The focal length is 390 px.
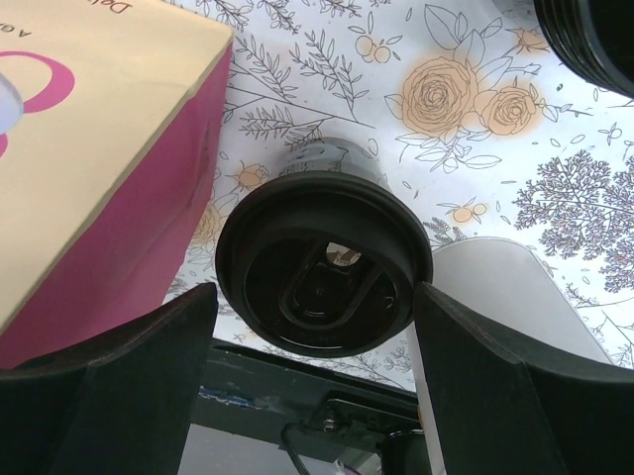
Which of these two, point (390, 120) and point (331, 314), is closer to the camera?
point (331, 314)

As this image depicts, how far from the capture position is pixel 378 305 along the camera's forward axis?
0.16 m

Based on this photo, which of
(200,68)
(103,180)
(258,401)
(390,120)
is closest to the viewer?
(103,180)

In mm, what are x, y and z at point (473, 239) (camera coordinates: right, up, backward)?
(102, 1, -254)

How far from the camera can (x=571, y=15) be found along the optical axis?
9.4cm

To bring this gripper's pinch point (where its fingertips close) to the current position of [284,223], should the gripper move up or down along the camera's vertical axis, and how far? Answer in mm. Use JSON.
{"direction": "up", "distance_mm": 26}

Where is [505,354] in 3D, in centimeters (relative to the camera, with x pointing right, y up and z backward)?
(3.9, -2.4, -8.0)

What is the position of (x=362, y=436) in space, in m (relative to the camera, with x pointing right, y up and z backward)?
(0.045, -0.195, -0.387)

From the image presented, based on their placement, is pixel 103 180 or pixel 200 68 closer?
pixel 103 180

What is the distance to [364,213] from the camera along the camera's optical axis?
0.462 ft

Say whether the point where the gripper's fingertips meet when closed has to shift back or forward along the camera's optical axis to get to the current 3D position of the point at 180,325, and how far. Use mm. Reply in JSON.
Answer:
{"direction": "back", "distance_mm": 38}

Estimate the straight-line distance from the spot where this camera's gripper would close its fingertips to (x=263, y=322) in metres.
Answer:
0.03

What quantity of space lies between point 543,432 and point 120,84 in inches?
6.16

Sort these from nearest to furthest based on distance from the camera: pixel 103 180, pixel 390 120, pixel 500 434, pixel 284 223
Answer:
pixel 500 434 < pixel 103 180 < pixel 284 223 < pixel 390 120

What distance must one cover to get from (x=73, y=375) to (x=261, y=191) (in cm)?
9.3

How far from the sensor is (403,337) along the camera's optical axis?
314 millimetres

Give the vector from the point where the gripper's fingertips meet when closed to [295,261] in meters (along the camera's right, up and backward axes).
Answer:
(-0.007, 0.011, -0.001)

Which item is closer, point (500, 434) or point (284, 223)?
point (500, 434)

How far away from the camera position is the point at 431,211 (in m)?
0.25

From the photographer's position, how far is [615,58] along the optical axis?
0.10 meters

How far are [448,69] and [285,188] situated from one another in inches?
4.87

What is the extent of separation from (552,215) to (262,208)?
0.649 feet

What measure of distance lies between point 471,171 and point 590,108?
0.225 ft

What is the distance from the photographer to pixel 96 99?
0.13 m

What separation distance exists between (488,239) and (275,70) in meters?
0.17

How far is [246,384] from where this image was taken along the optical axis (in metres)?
0.36

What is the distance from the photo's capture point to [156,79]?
14.4 centimetres
